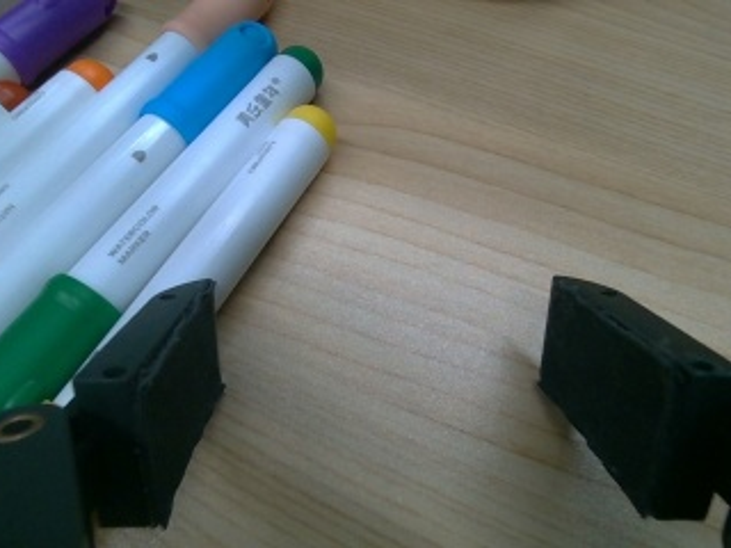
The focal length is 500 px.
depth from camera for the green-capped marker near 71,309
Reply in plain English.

The z-distance from the camera to the green-capped marker near 71,309 is 91 mm.

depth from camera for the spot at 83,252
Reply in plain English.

The z-distance from the camera to the spot at 83,252 is 107 mm.

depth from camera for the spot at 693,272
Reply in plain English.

The z-distance from the camera to the spot at 693,272 is 122 mm.

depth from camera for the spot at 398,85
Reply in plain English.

The z-distance from the camera to the spot at 398,85 is 151 mm.

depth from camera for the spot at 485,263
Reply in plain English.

The z-distance from the camera to the spot at 485,263 is 121 mm.

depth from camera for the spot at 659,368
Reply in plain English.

The z-distance from the camera to the spot at 659,368 is 65 mm.

